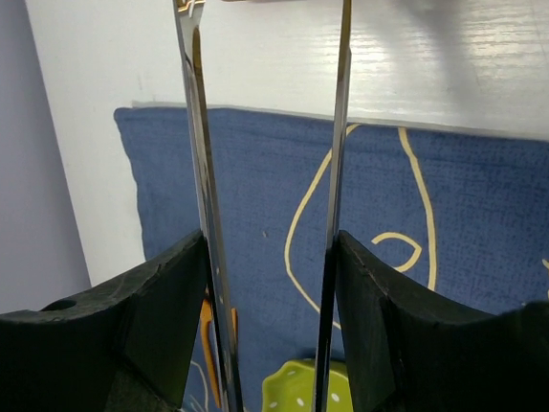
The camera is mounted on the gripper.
* **the green plate seen at column 286, row 389 offset left or right (centimetres):** 0.7 right
